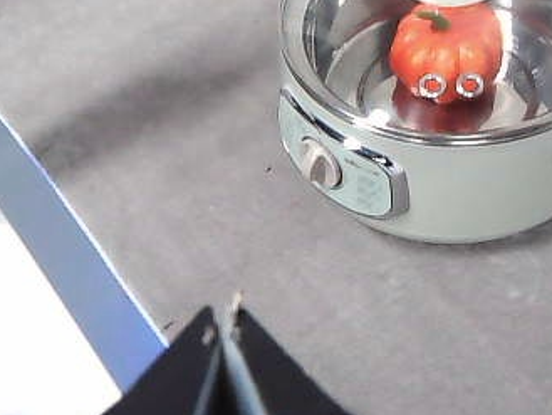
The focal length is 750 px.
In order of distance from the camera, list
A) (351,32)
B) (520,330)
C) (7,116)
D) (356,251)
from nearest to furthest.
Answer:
(520,330) → (356,251) → (351,32) → (7,116)

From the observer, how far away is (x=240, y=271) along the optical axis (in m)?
0.589

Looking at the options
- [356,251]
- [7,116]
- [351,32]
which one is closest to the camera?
[356,251]

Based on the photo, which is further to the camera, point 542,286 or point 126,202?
point 126,202

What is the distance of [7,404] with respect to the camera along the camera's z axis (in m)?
0.547

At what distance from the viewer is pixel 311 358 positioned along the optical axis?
54.4 centimetres

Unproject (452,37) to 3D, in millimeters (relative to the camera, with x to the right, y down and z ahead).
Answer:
(124, -120, 539)

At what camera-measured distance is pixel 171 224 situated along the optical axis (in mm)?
620

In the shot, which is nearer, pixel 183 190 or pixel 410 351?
pixel 410 351

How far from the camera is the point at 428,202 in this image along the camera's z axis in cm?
51.0

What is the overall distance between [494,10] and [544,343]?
254mm

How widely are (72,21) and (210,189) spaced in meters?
0.276

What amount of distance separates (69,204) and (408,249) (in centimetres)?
28.7

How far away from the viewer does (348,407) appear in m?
0.522

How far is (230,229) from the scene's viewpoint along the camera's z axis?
61.1 centimetres

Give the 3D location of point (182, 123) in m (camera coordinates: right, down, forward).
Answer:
(-0.085, -0.076, 0.678)

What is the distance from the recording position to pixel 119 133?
2.233 feet

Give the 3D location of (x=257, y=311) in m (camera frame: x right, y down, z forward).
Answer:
(-0.014, 0.078, 0.569)

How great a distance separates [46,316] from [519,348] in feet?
1.139

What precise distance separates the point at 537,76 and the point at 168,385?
1.861 ft

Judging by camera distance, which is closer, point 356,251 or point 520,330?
point 520,330

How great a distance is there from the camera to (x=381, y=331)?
54.8 centimetres

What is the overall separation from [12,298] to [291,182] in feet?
0.801
